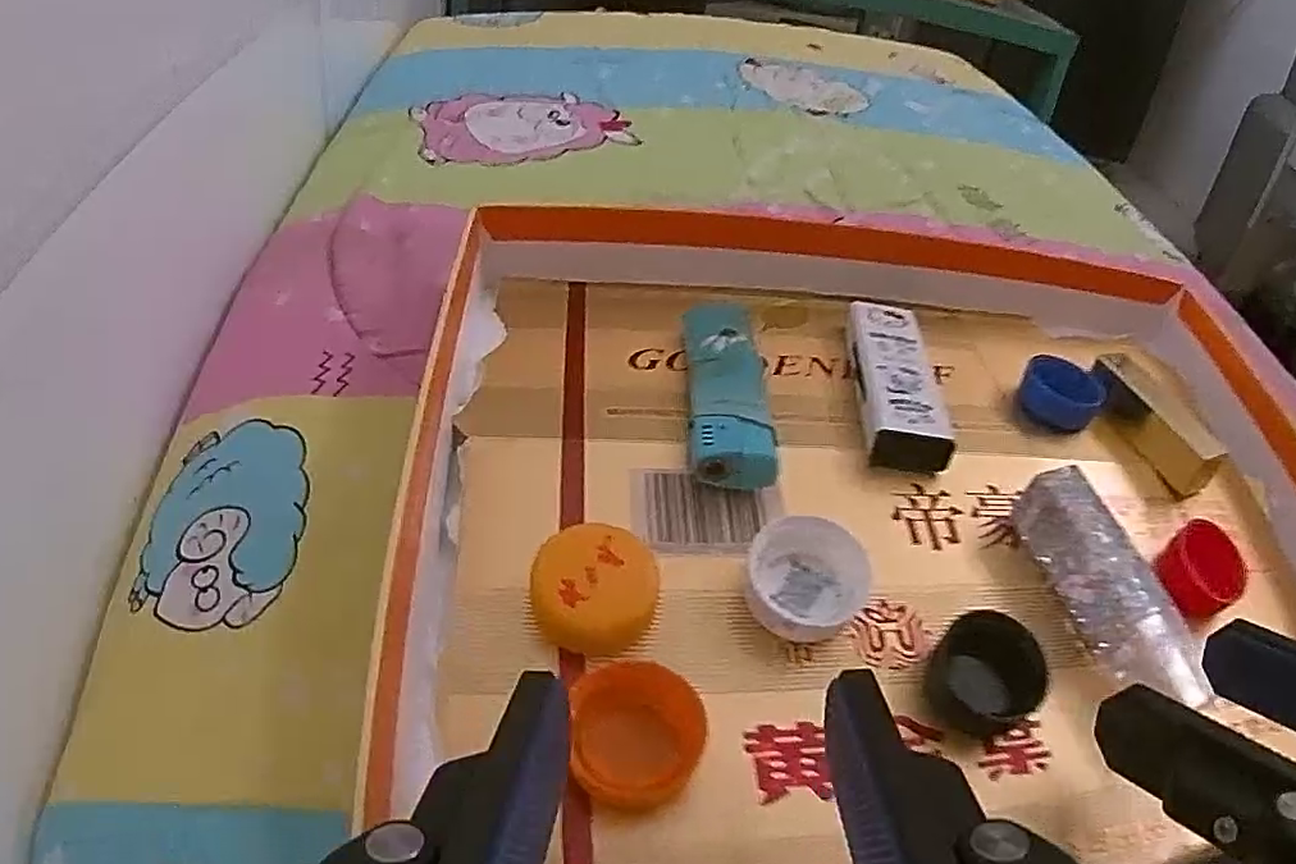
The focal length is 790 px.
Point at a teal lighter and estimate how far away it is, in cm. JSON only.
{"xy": [722, 411], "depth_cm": 21.5}
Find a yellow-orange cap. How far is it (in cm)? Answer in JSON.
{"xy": [593, 584], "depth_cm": 17.4}
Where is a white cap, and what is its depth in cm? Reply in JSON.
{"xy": [808, 590], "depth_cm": 18.8}
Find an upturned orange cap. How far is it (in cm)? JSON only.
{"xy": [635, 736], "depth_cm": 16.1}
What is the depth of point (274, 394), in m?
0.22
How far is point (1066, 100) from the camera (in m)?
1.80
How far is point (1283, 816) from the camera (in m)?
0.09
